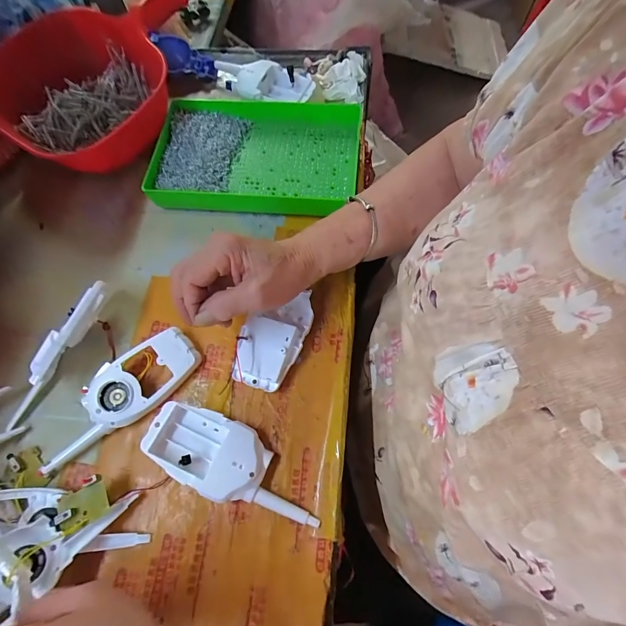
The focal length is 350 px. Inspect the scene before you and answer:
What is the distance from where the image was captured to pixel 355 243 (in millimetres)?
326

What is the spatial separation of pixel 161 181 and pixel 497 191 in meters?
0.362

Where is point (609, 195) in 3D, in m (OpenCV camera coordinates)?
(0.143, -0.056, 0.169)

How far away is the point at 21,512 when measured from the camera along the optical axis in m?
0.304

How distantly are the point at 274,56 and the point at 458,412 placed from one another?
1.793 feet

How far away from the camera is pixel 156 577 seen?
29.5cm

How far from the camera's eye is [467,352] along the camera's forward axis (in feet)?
0.727

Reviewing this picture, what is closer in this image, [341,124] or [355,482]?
[355,482]

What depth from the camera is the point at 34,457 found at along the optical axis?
0.332 metres

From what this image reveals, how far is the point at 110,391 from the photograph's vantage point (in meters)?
0.336

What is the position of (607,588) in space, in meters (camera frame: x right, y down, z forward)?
(0.125, 0.117, 0.149)

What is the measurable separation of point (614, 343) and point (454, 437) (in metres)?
0.099

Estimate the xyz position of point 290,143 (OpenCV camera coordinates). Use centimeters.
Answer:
(-2.8, -21.5, 44.7)

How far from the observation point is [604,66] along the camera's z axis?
0.176 meters

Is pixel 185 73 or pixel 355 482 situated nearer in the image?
pixel 355 482

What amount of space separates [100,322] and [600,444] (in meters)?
0.420

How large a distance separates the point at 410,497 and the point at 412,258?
0.637 feet

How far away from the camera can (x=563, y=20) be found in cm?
21.5

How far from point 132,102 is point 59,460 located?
0.421 metres

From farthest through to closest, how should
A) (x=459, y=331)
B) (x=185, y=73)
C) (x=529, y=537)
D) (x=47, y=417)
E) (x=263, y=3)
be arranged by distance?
(x=263, y=3)
(x=185, y=73)
(x=47, y=417)
(x=459, y=331)
(x=529, y=537)

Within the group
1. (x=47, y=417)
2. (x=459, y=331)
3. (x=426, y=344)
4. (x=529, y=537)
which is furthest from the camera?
(x=47, y=417)

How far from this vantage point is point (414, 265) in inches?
10.71

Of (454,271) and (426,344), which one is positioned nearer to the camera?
(454,271)
